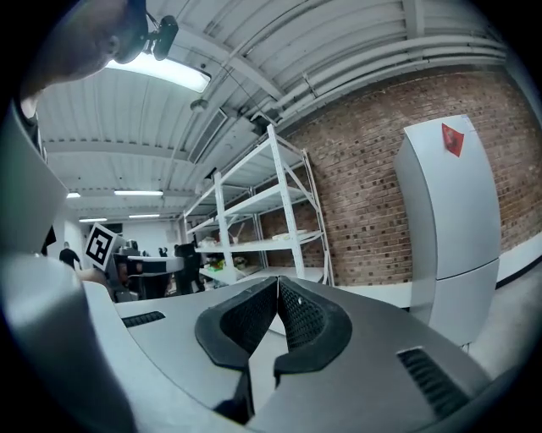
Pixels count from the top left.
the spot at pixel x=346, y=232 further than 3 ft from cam yes
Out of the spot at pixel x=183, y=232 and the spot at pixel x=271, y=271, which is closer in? the spot at pixel x=271, y=271
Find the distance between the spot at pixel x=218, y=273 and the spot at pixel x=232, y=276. 2.1 ft
